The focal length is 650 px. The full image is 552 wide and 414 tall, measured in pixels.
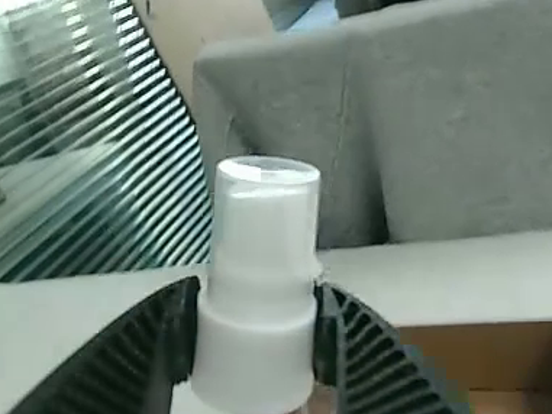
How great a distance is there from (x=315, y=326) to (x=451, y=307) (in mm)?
391

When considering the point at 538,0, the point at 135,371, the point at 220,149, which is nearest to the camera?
the point at 135,371

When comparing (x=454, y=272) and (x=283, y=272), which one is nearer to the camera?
(x=283, y=272)

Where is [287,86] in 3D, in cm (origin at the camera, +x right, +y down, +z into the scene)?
(1.1, -11.1, 59.6)

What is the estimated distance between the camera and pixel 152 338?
0.112 metres

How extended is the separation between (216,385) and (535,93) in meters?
0.453

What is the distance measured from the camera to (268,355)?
0.129 meters

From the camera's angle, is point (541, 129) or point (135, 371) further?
point (541, 129)

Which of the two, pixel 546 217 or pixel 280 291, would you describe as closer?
pixel 280 291

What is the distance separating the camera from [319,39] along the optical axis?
1.800 ft

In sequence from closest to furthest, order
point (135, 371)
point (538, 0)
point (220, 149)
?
point (135, 371), point (538, 0), point (220, 149)

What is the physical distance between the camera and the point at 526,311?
1.538 feet

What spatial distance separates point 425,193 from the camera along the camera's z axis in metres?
0.594

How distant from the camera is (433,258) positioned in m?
0.563

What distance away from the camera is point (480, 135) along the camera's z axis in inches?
21.59

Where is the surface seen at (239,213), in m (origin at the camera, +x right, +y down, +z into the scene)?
(-0.007, 0.001, 0.125)

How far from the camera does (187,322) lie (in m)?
0.127

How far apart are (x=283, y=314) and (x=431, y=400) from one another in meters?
0.041

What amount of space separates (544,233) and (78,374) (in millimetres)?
513

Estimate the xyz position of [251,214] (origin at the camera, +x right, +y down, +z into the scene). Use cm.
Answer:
(-0.5, 0.2, 12.4)

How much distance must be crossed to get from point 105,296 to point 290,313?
23.38 inches

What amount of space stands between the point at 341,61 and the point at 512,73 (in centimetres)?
13.7

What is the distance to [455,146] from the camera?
562 millimetres
